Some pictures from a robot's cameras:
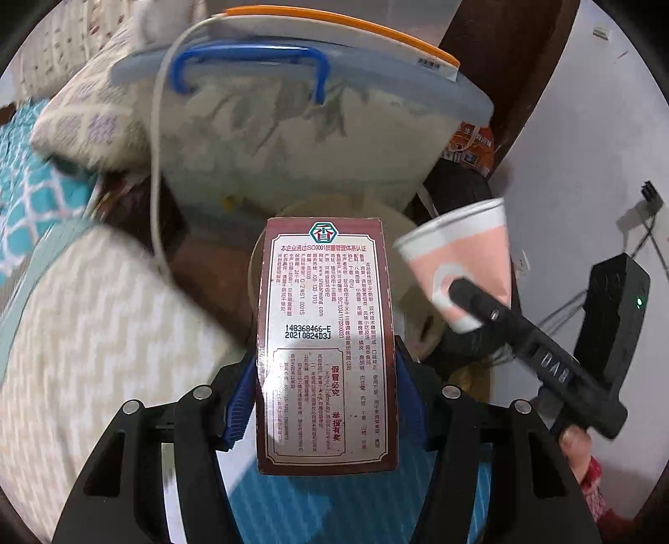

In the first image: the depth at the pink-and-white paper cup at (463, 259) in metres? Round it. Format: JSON {"answer_m": 0.15}
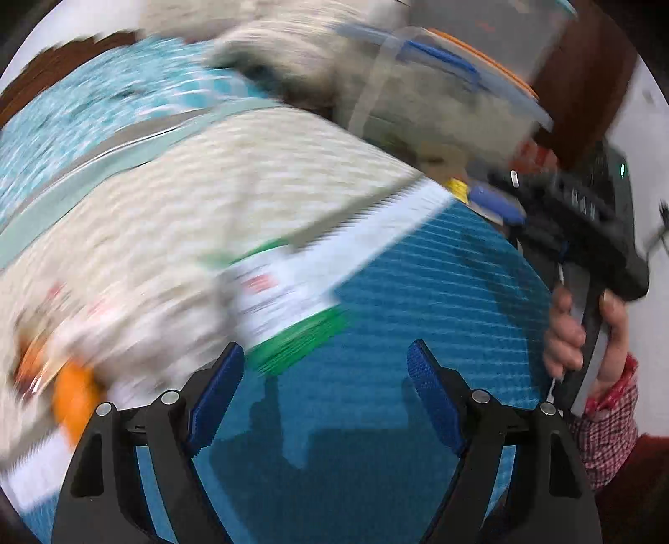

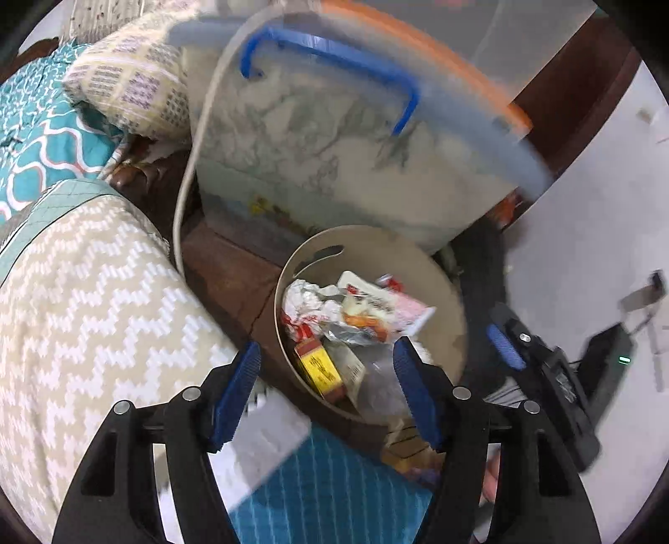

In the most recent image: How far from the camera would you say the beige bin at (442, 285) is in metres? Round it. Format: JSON {"answer_m": 0.29}
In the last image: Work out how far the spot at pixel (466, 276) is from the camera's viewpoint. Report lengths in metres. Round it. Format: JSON {"answer_m": 0.60}
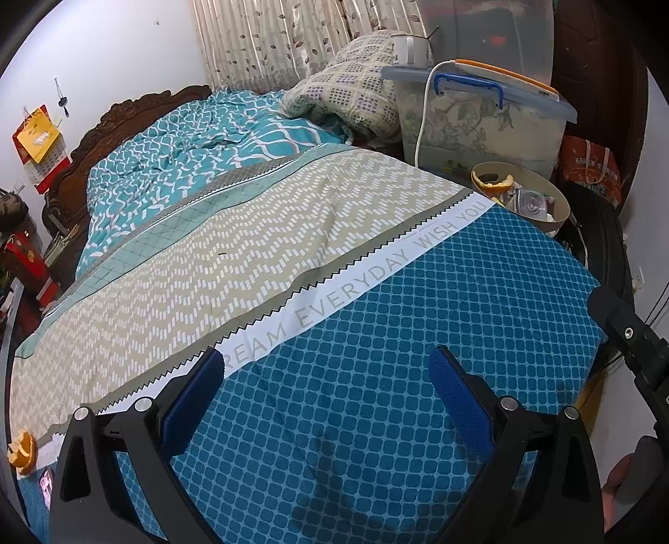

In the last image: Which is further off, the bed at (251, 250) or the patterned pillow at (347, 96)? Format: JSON {"answer": "patterned pillow"}
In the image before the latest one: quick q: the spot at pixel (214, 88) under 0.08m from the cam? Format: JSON {"answer": false}
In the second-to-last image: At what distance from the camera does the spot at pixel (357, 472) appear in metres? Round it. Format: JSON {"answer_m": 0.14}
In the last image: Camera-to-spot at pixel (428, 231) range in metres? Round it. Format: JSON {"answer_m": 0.30}
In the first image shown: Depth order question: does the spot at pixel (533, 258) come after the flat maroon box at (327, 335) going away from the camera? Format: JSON {"answer": true}
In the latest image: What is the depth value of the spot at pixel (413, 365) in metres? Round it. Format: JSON {"answer_m": 0.20}
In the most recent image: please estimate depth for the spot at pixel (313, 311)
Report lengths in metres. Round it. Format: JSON {"answer_m": 0.25}
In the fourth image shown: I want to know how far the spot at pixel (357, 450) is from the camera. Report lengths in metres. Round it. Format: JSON {"answer_m": 0.16}
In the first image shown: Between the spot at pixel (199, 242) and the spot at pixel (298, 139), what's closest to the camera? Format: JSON {"answer": "spot at pixel (298, 139)"}
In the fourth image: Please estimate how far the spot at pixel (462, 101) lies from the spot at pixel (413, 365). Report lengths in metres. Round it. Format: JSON {"answer_m": 0.53}
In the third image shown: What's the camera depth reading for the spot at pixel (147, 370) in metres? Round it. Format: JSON {"answer_m": 0.14}
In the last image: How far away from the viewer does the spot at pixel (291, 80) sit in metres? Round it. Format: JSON {"answer_m": 1.28}
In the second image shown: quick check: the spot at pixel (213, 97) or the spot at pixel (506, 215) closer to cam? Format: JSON {"answer": "spot at pixel (506, 215)"}
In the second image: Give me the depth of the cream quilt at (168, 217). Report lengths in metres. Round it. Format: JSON {"answer_m": 0.22}
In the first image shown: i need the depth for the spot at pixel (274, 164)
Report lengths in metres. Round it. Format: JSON {"answer_m": 0.28}
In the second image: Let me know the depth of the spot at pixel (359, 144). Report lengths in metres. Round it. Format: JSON {"answer_m": 0.34}
